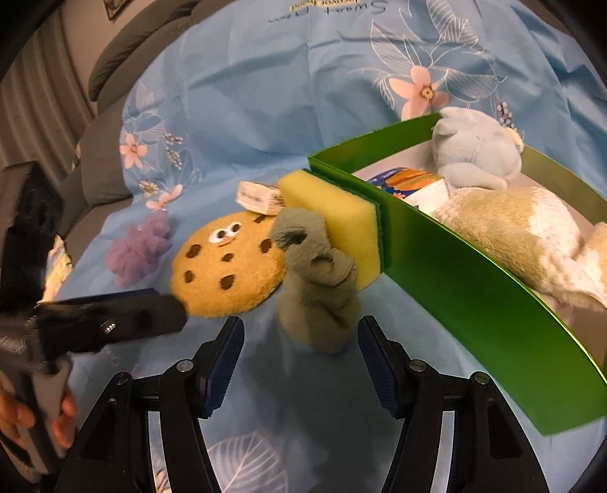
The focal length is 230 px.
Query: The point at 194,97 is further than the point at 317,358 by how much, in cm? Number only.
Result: 17.4
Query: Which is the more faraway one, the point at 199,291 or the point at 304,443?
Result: point at 199,291
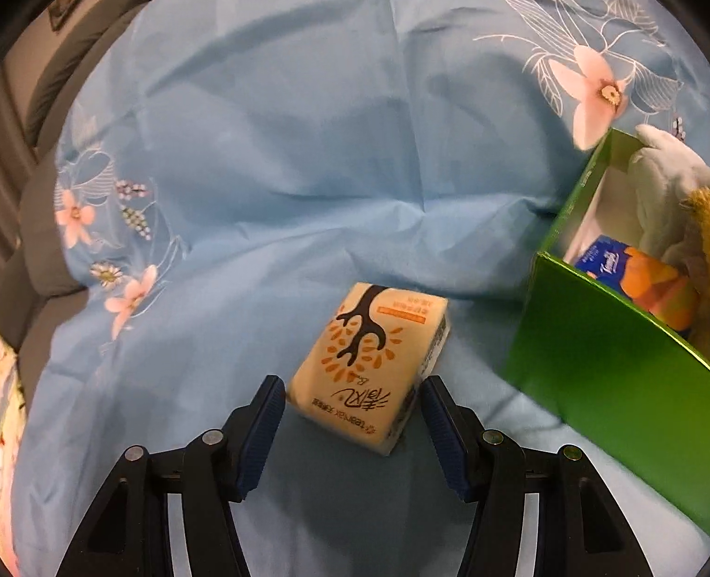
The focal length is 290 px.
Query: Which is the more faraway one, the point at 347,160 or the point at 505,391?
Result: point at 347,160
